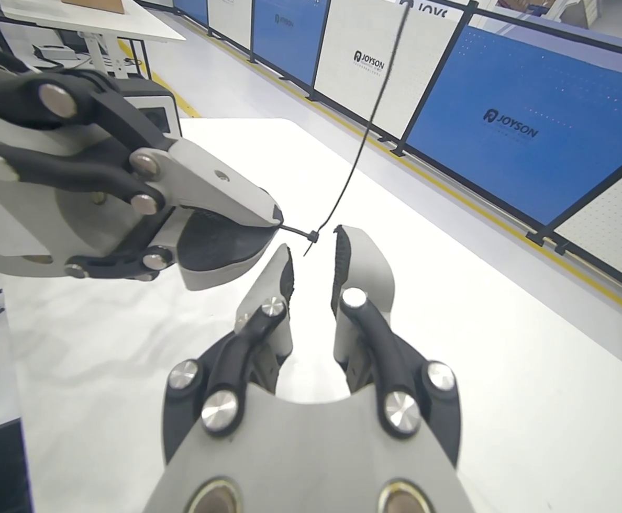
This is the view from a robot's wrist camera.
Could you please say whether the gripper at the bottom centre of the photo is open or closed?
It is open, with a gap between its two fingers.
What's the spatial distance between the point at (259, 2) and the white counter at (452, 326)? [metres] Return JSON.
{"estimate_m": 4.05}
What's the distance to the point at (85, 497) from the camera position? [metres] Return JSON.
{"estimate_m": 0.18}
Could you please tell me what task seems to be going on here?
Two robotic grippers seem to be handling a thin, dark cable or tie above a white table.
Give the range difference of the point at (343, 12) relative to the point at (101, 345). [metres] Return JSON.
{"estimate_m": 1.87}
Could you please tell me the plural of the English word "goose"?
Geese
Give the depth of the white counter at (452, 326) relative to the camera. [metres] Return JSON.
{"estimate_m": 0.30}
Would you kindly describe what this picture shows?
Two grey and black robotic grippers are over a white table, one of them holding a thin dark strand, with blue and white branded partition panels in the background.
